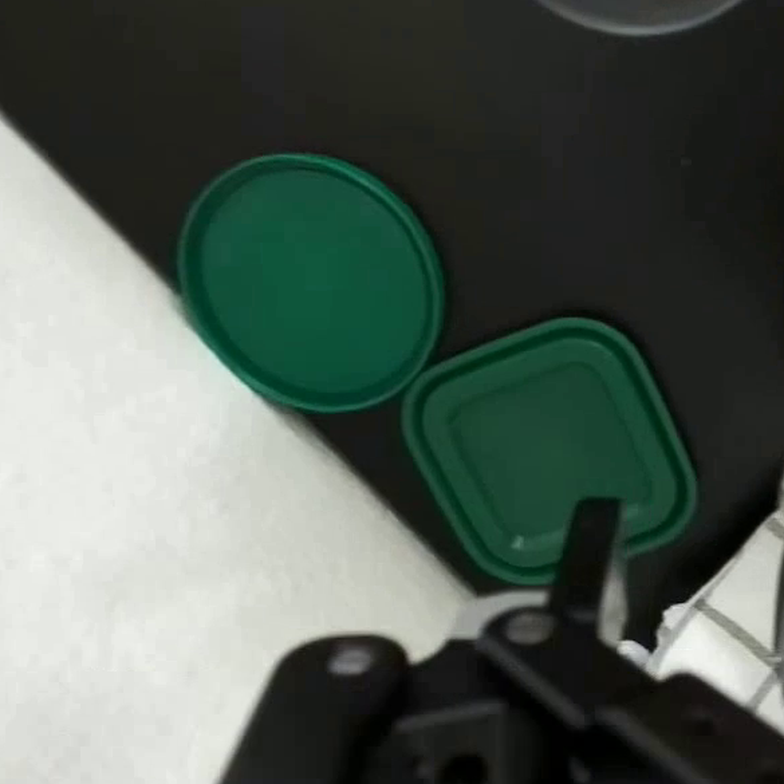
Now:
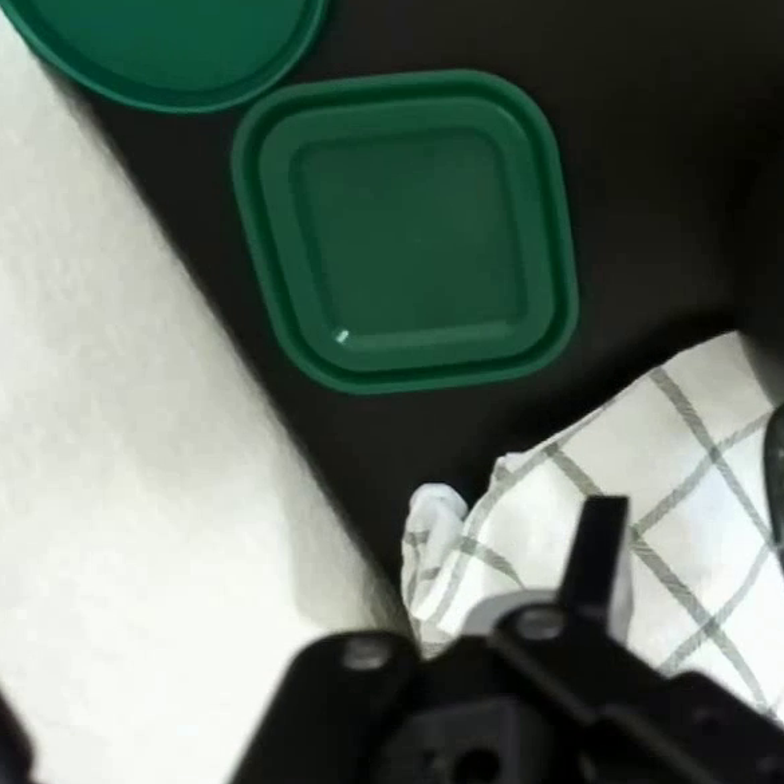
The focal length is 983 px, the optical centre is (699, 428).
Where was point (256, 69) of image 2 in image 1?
[407, 361]
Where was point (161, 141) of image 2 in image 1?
[355, 427]
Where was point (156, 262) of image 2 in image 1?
[370, 520]
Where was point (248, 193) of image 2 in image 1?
[422, 453]
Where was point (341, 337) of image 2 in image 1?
[516, 543]
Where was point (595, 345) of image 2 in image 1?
[720, 505]
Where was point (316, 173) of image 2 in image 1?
[468, 425]
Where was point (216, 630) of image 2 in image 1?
out of view
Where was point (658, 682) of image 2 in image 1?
on the gripper
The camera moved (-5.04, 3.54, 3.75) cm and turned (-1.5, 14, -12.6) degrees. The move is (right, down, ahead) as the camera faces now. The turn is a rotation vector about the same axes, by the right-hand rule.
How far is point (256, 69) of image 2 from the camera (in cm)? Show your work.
Same point in image 1: (407, 361)
Lens distortion: small
With the camera's turn undone = (407, 361) rotated by (1.5, -14, 12.6) degrees = (148, 229)
Disparity in y = 229 - 69 = 160 px
Pixels from centre = 229 - 428 = -199 px
Depth = (focal length * move down - pixels from centre * move ahead) / disparity = (983 * 3.54 - (-199) * 3.75) / 160 = (3479.82 - (-746.25)) / 160 = 4226.07 / 160 = 26.4 cm
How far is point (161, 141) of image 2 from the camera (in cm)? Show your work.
Same point in image 1: (355, 427)
Lens distortion: small
With the camera's turn undone = (355, 427) rotated by (1.5, -14, 12.6) degrees = (68, 286)
Disparity in y = 286 - 141 = 145 px
Pixels from centre = 286 - 428 = -142 px
Depth = (focal length * move down - pixels from centre * move ahead) / disparity = (983 * 3.54 - (-142) * 3.75) / 145 = (3479.82 - (-532.5)) / 145 = 4012.32 / 145 = 27.7 cm
